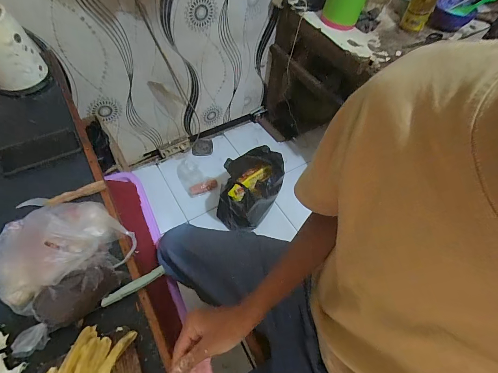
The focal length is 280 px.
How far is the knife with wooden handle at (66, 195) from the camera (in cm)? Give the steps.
Edge pixels: (16, 208), (105, 184)
True size ≈ 19.0 cm
Size in pixels = sqrt((105 - 16)^2 + (208 - 184)^2) = 92 px
Distance = focal length * true size / size in pixels = 280 * 19.0 / 92 = 57.8 cm
